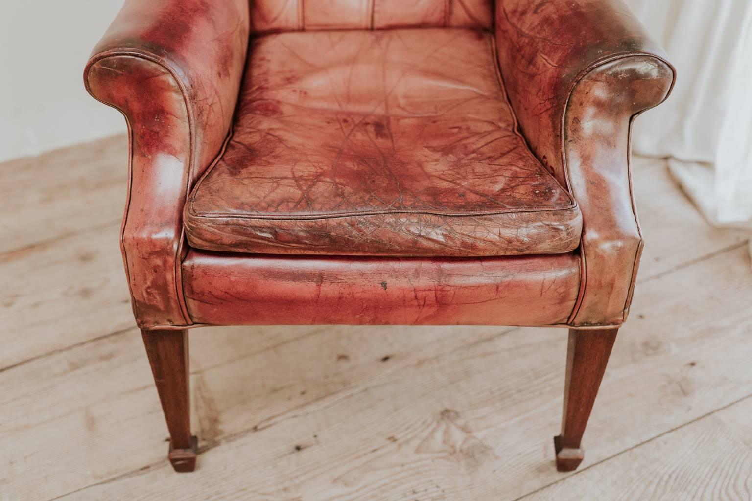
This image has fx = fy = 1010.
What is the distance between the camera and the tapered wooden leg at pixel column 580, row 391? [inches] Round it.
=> Approximately 59 inches.
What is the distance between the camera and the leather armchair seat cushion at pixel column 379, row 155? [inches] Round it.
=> Approximately 58 inches.
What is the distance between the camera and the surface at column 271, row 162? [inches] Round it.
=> Approximately 57 inches.
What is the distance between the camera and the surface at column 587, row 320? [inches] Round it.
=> Approximately 56 inches.
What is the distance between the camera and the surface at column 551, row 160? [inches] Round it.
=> Approximately 57 inches.
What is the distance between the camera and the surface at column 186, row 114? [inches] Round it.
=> Approximately 54 inches.
